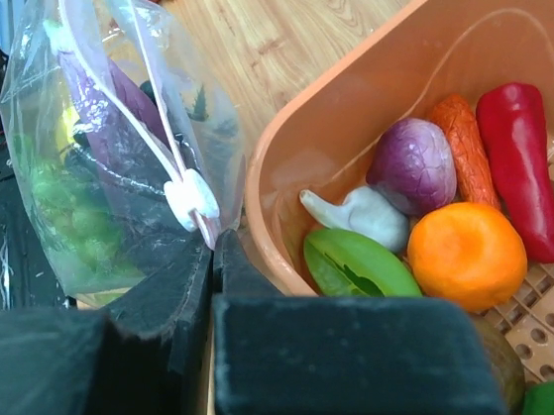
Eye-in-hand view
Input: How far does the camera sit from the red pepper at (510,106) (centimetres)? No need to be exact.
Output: It's about 32 centimetres away.
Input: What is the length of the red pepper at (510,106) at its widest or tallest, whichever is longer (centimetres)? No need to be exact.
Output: 14 centimetres.
